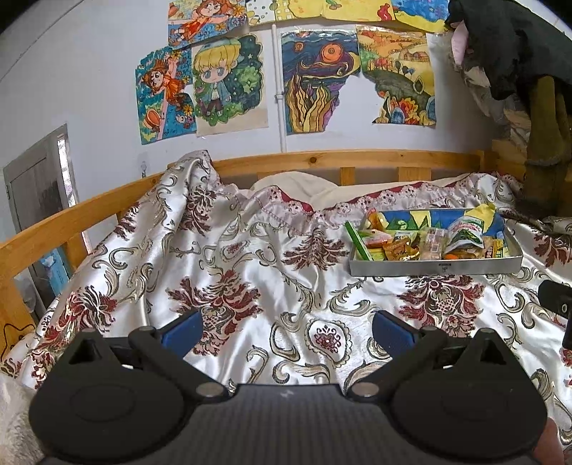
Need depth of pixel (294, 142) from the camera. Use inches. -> 32.7 inches.
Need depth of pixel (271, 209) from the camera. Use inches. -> 27.0 inches.
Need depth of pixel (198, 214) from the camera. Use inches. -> 24.4 inches.
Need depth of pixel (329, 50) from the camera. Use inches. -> 27.2 inches.
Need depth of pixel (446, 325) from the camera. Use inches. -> 12.8 inches.
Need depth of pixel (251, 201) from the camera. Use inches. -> 25.9 inches.
